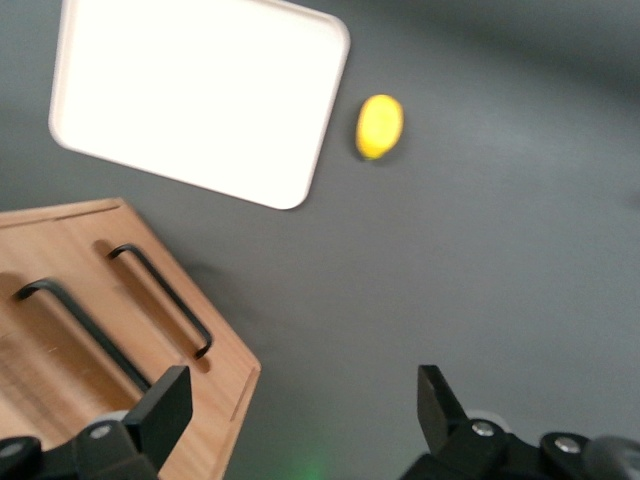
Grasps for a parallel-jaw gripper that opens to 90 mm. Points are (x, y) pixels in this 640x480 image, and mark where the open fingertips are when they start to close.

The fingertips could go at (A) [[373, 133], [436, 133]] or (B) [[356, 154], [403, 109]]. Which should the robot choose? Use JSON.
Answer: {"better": "B", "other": "finger_hits_object"}

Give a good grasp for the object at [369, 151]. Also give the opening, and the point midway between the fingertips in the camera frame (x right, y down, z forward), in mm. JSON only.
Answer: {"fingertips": [[351, 126], [402, 133]], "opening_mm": 72, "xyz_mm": [73, -154, 536]}

